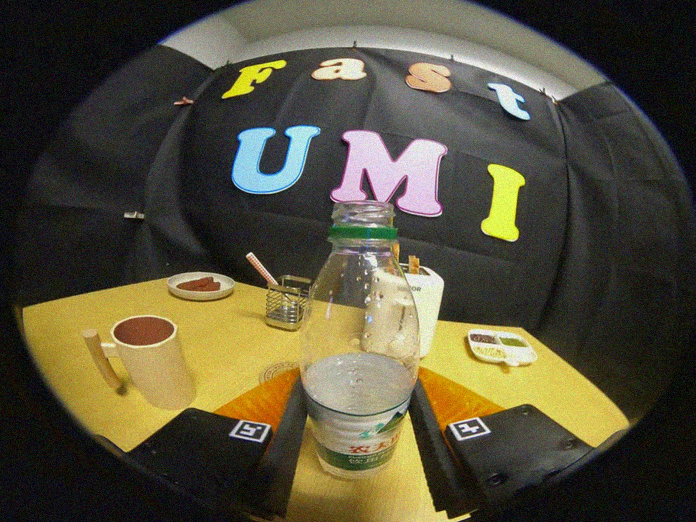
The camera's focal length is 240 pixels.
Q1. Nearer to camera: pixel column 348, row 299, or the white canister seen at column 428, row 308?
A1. pixel column 348, row 299

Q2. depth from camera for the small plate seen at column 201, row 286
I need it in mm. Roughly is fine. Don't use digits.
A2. six hundred one millimetres

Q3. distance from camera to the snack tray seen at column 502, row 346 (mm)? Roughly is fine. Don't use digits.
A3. three hundred ninety-five millimetres

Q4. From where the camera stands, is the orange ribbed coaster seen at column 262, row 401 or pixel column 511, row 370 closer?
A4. the orange ribbed coaster seen at column 262, row 401

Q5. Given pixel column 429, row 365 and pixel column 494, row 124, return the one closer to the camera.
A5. pixel column 429, row 365

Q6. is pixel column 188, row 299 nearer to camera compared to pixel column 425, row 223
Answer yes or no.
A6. yes

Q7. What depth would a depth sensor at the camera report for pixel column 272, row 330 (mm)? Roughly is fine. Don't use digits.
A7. four hundred thirty-five millimetres

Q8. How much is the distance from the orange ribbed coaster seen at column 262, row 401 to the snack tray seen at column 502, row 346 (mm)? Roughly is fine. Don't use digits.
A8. four hundred ninety-four millimetres

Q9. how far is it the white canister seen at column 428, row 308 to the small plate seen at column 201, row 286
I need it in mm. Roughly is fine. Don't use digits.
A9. six hundred ten millimetres

